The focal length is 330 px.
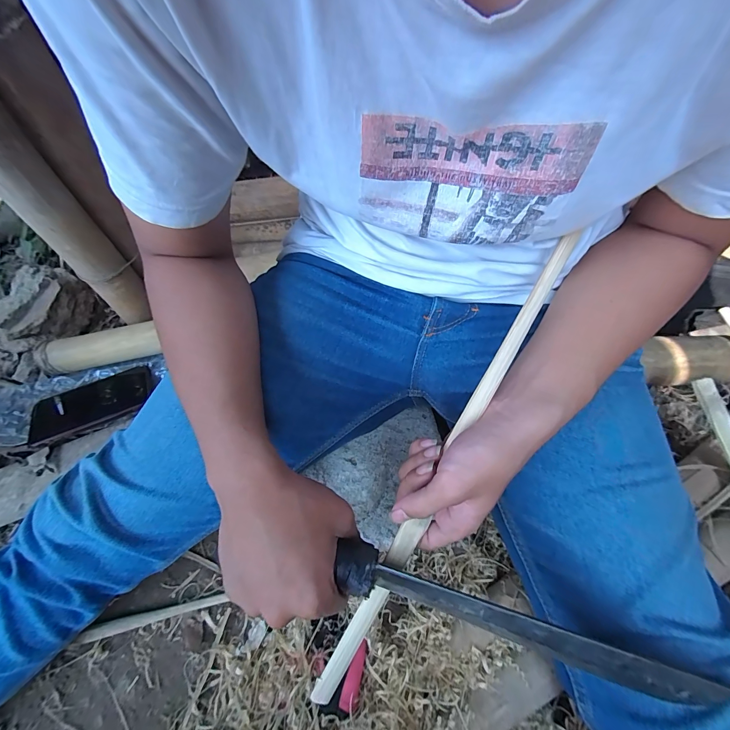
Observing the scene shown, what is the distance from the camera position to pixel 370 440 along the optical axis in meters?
0.391

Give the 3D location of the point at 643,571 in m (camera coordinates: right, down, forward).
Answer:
(0.221, 0.163, 0.258)

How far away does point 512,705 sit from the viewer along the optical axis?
0.316 m

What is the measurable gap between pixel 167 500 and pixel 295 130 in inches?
12.60

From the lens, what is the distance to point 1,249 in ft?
2.038

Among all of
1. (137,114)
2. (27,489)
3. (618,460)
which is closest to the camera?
(137,114)

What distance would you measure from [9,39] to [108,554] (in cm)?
50.9

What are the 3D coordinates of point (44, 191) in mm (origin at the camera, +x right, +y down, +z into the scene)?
(-359, -194, 364)

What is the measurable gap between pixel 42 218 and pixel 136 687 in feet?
1.795

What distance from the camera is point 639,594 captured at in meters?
0.254

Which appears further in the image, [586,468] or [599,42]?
[586,468]

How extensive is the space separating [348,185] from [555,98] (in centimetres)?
12.7

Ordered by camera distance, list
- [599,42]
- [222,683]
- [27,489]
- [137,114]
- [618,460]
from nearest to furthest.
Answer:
[599,42]
[137,114]
[618,460]
[222,683]
[27,489]

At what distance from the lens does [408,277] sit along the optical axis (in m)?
0.295

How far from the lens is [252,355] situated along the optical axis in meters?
0.293

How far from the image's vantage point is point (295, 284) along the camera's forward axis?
0.332 m

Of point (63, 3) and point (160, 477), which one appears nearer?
point (63, 3)

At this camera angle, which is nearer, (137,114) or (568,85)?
(568,85)

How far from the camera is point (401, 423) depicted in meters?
0.401

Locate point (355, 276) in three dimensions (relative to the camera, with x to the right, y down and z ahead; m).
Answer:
(-0.009, -0.087, 0.319)

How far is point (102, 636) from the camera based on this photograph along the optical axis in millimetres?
381

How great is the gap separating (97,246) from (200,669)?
0.541 meters

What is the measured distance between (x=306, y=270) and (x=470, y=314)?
0.557 feet
